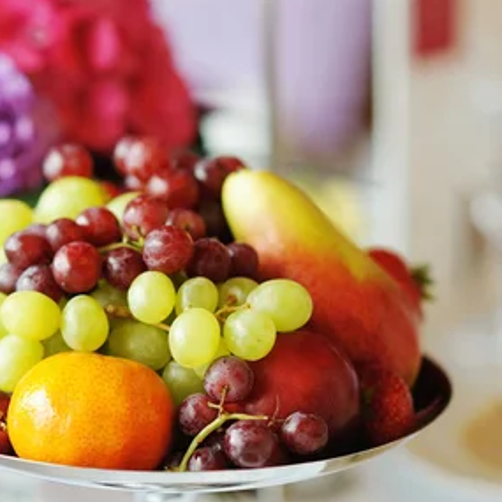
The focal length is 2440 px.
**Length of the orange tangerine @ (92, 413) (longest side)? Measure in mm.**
about 68 millimeters

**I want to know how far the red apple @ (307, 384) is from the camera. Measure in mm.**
about 1035 millimeters

